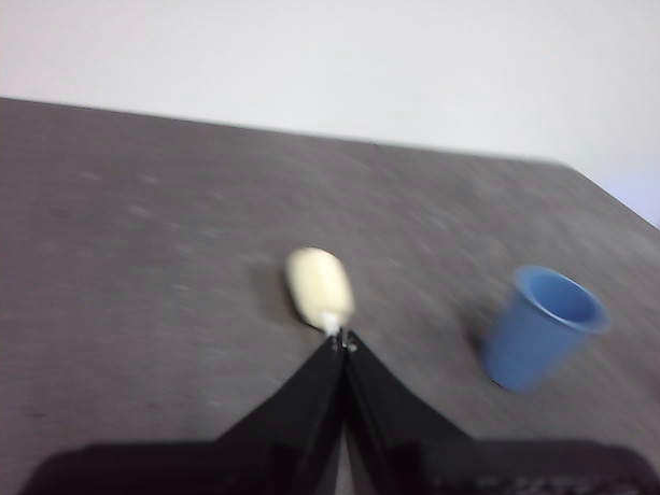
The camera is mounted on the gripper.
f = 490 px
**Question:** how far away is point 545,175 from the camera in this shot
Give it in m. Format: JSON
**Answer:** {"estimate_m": 1.020}

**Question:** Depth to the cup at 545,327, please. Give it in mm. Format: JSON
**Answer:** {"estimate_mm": 419}

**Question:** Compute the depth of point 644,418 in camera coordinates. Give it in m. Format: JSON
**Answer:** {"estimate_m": 0.504}

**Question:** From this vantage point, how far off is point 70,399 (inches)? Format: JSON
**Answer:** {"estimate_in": 13.7}

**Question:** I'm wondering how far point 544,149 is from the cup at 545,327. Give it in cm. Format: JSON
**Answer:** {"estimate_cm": 71.4}

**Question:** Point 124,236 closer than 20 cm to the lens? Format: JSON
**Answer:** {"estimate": false}

